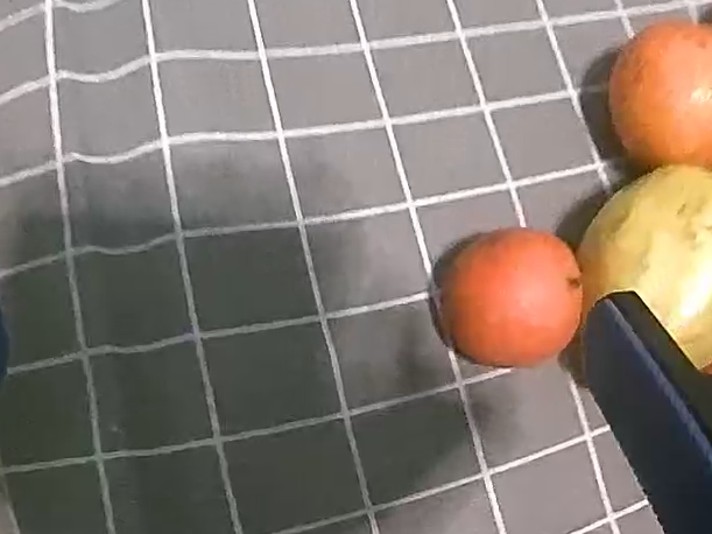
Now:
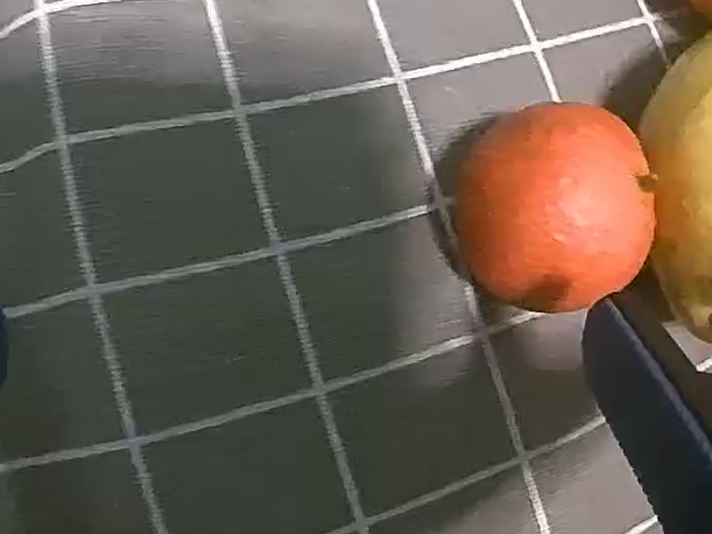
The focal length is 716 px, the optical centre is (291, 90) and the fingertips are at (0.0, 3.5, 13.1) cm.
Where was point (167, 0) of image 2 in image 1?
[252, 141]
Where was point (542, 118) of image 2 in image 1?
[505, 238]
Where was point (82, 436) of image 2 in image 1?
[183, 435]
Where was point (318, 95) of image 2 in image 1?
[354, 213]
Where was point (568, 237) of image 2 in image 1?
[519, 319]
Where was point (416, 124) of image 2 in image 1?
[421, 237]
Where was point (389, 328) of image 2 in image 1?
[395, 375]
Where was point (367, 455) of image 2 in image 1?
[375, 462]
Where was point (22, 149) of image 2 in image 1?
[149, 238]
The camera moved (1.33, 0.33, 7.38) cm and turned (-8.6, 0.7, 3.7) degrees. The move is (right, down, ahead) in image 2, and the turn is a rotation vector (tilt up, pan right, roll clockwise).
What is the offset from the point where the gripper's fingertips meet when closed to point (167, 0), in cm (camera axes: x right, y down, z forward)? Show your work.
In image 1: (252, 141)
Lens distortion: small
With the camera's turn undone = (252, 141) rotated by (8.6, -0.7, -3.7) degrees = (243, 36)
Parallax in x = 243 − 167 = 76 px
Pixels from centre = 243 − 291 = -48 px
Depth = (focal length × move right − pixels from centre × move ahead) ÷ parallax = (716 × 1.33 − (-48) × 7.38) ÷ 76 = (952.28 − (-354.24)) ÷ 76 = 1306.52 ÷ 76 = 17.2 cm
Right of the camera = (x − centre x) × depth ÷ focal length = (167 − 291) × 17.2 ÷ 716 = -3.0 cm
Down from the camera = (y − centre y) × depth ÷ focal length = (0 − 90) × 17.2 ÷ 716 = -2.2 cm
From the fingertips = (right, down, depth) − fingertips = (-3.0, -2.2, 17.2) − (0.0, 3.5, 13.1) = (-3.0, -5.7, 4.1) cm
Would the fingertips close on that exact spot? no
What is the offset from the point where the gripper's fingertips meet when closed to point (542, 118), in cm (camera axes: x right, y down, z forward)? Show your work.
In image 1: (505, 238)
Lens distortion: too large to triangulate
Estimated depth ≈ 13.9 cm
Right of the camera ≈ 5.1 cm
Down from the camera ≈ 0.6 cm
From the fingertips = (right, down, depth) − fingertips = (5.1, 0.6, 13.9) − (0.0, 3.5, 13.1) = (5.1, -2.9, 0.8) cm
Would the fingertips close on that exact spot? no
